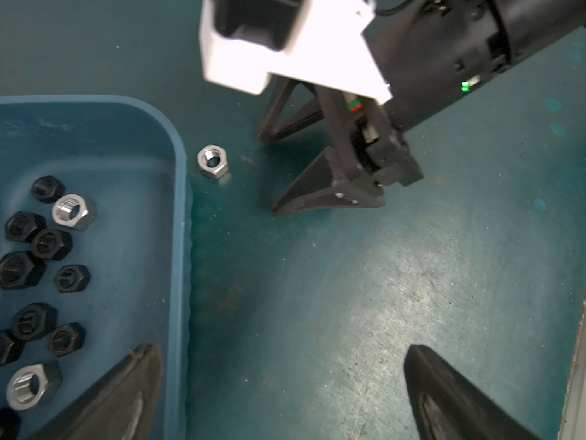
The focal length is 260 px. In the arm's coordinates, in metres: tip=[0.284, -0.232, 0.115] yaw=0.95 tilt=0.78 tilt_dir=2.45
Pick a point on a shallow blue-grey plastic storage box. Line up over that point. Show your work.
Shallow blue-grey plastic storage box: pixel (105, 143)
Where the gripper would land: (273, 330)
Error right in the picture ≈ -0.131 m
Error up in the picture ≈ 0.126 m
Picture right, in the arm's axes = (cos(yaw), sin(yaw)) = (cos(0.95), sin(0.95)) = (0.582, 0.813)
Picture up, in the arm's axes = (-sin(yaw), cos(yaw)) = (-0.813, 0.582)
Move = error right × picture right + error up × picture up = -0.131 × (0.582, 0.813) + 0.126 × (-0.813, 0.582) = (-0.179, -0.033) m
Goal = tip + move = (0.284, -0.232) + (-0.179, -0.033) = (0.105, -0.265) m
Distance to move = √((-0.179)² + (-0.033)²) = 0.182 m
Lined up already (within 0.02 m)? 0.182 ≥ 0.02, so no
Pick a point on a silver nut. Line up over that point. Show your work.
Silver nut: pixel (74, 211)
Where the gripper would land: (273, 330)
Error right in the picture ≈ -0.155 m
Error up in the picture ≈ 0.081 m
Picture right, in the arm's axes = (cos(yaw), sin(yaw)) = (cos(0.95), sin(0.95)) = (0.582, 0.813)
Picture up, in the arm's axes = (-sin(yaw), cos(yaw)) = (-0.813, 0.582)
Move = error right × picture right + error up × picture up = -0.155 × (0.582, 0.813) + 0.081 × (-0.813, 0.582) = (-0.156, -0.079) m
Goal = tip + move = (0.284, -0.232) + (-0.156, -0.079) = (0.128, -0.311) m
Distance to move = √((-0.156)² + (-0.079)²) = 0.175 m
Lined up already (within 0.02 m)? 0.175 ≥ 0.02, so no
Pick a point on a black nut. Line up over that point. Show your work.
Black nut: pixel (20, 269)
Where the gripper would land: (273, 330)
Error right in the picture ≈ -0.179 m
Error up in the picture ≈ 0.039 m
Picture right, in the arm's axes = (cos(yaw), sin(yaw)) = (cos(0.95), sin(0.95)) = (0.582, 0.813)
Picture up, in the arm's axes = (-sin(yaw), cos(yaw)) = (-0.813, 0.582)
Move = error right × picture right + error up × picture up = -0.179 × (0.582, 0.813) + 0.039 × (-0.813, 0.582) = (-0.136, -0.123) m
Goal = tip + move = (0.284, -0.232) + (-0.136, -0.123) = (0.148, -0.355) m
Distance to move = √((-0.136)² + (-0.123)²) = 0.183 m
Lined up already (within 0.02 m)? 0.183 ≥ 0.02, so no
